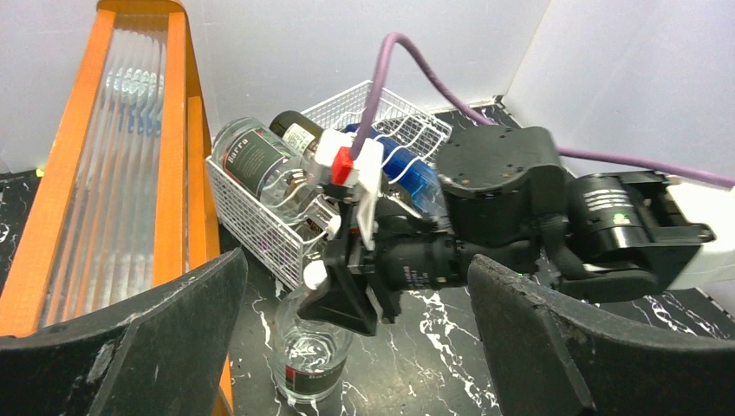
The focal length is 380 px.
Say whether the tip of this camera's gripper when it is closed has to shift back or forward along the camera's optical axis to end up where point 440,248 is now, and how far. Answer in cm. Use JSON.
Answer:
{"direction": "forward", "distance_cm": 12.1}

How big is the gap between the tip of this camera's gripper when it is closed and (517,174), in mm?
119

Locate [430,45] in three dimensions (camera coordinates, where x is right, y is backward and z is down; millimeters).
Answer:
(158, -847, -377)

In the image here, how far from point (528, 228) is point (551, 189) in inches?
1.22

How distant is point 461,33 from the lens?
0.858 m

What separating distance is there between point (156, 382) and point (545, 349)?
0.090 metres

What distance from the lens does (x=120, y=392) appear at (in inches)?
2.83

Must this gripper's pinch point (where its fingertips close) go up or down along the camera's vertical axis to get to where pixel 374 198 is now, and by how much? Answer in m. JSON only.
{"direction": "up", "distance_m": 0.027}

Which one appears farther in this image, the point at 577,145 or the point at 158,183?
the point at 577,145

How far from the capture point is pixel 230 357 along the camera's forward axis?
0.502 metres

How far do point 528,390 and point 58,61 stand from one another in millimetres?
762

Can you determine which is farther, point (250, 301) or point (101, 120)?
point (250, 301)

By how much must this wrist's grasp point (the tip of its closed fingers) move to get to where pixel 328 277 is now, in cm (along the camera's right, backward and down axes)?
(-2.1, -13.1, 3.2)

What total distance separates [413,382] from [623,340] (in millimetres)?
501

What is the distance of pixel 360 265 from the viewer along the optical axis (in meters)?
0.266

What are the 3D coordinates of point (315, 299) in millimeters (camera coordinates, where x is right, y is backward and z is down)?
(-39, -319, 75)

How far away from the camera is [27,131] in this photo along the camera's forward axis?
632mm

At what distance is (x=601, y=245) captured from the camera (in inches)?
9.08

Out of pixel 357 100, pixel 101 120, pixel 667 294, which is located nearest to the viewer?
pixel 101 120

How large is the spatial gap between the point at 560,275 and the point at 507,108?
955 mm

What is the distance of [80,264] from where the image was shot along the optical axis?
0.271m

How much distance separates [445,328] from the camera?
573 mm

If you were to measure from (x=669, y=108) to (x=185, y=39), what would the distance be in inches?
33.30

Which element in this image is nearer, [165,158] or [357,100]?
[165,158]

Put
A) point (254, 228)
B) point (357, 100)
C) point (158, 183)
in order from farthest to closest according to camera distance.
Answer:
point (357, 100) > point (254, 228) > point (158, 183)

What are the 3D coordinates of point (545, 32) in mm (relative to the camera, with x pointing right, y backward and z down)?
(456, -915, -442)

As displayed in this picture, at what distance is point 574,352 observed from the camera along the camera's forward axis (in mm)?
75
